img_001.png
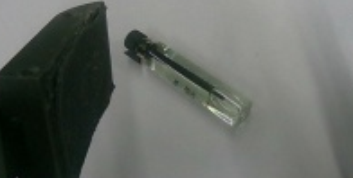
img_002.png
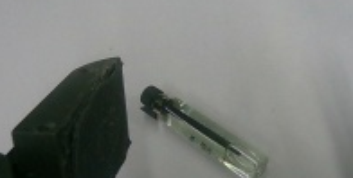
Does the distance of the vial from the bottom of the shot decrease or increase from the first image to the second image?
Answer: decrease
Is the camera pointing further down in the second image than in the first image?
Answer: no
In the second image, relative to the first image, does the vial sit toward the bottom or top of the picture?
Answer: bottom
